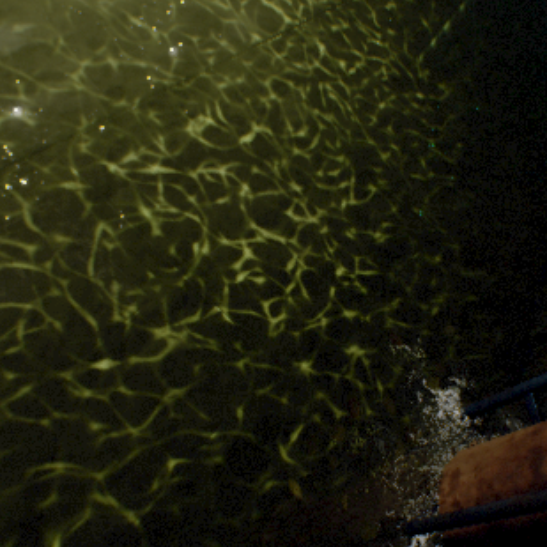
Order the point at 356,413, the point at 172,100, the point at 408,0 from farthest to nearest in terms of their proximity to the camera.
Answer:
the point at 408,0, the point at 172,100, the point at 356,413

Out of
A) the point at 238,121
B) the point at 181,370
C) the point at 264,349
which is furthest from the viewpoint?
the point at 238,121

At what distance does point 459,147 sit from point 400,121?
165 cm

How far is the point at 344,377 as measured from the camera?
856cm

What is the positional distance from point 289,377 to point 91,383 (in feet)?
8.98

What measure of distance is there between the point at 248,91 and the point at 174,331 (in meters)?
5.29

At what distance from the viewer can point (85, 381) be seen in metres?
7.21

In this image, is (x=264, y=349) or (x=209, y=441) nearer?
(x=209, y=441)

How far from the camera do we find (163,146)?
31.3 feet

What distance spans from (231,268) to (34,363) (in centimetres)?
315

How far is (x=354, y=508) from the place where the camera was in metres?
4.47

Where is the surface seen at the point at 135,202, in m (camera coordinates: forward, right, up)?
(8.65, -1.98, 0.98)

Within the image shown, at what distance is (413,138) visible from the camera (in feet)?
42.7

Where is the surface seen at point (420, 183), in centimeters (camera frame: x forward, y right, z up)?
(1223, 320, 189)

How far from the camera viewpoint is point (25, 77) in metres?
8.63

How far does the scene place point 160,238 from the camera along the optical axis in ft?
28.0

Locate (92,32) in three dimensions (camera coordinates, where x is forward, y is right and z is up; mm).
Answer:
(9502, -2734, 3644)

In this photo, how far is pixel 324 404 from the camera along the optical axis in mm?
8171

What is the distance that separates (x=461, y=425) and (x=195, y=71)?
7462 millimetres

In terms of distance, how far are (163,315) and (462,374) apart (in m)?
4.92

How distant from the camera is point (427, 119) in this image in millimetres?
13657

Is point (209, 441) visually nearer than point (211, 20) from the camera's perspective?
Yes

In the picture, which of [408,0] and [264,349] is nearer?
[264,349]
